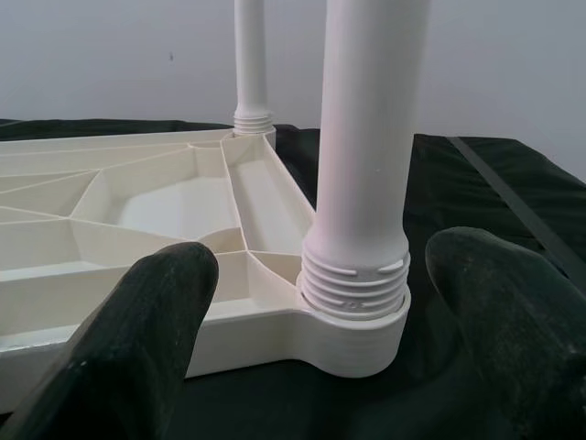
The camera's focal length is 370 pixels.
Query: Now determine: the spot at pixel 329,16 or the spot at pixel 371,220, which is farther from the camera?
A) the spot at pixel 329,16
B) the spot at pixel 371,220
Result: B
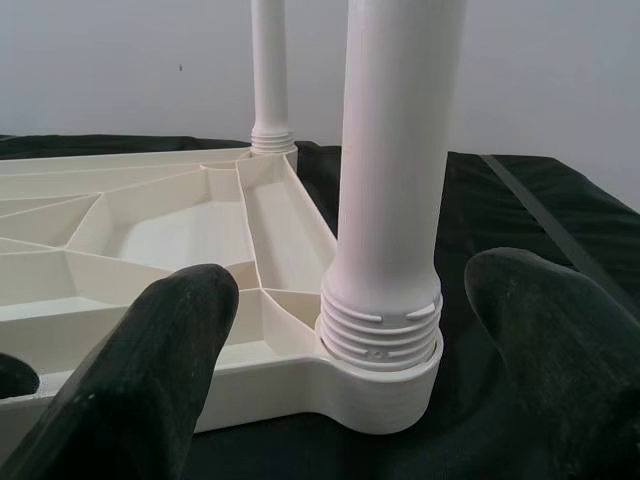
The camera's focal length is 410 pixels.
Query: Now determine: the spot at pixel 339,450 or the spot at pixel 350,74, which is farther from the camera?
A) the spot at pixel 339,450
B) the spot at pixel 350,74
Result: A
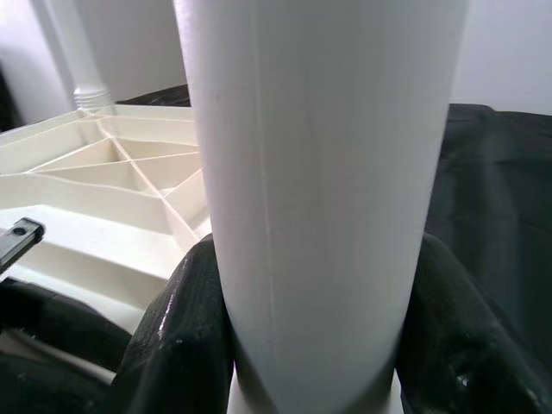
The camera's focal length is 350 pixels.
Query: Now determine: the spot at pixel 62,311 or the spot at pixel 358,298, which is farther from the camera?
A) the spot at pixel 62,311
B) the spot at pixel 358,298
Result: A
